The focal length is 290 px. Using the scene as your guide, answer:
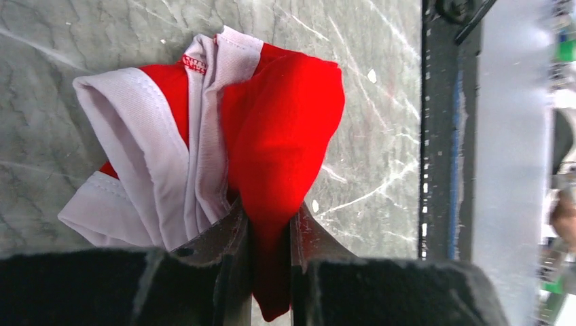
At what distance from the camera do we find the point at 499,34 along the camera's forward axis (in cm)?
37.7

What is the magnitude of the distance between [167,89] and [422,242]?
26.7 centimetres

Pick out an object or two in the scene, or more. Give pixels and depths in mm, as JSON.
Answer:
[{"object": "red underwear", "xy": [285, 115], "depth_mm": 104}, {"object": "grey marbled table", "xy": [367, 191], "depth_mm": 223}]

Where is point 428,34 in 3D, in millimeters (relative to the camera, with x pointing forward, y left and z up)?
(264, -128, 119)

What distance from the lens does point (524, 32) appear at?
0.449 m

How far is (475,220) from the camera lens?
1.164 feet

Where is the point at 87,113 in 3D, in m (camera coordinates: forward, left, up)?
(0.100, 0.069, 0.018)

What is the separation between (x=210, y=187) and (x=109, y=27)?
2.88 inches

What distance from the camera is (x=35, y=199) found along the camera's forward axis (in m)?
0.102

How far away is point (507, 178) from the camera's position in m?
0.434

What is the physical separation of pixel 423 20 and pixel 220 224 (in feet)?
0.856

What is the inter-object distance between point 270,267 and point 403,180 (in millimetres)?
186

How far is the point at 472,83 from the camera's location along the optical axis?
32.5 cm

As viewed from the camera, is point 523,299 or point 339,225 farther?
point 523,299

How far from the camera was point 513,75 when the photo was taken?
0.424m

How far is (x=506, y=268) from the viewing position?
45.9cm

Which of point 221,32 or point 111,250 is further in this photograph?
point 221,32

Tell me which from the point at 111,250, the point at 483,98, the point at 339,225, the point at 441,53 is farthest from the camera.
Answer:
the point at 483,98
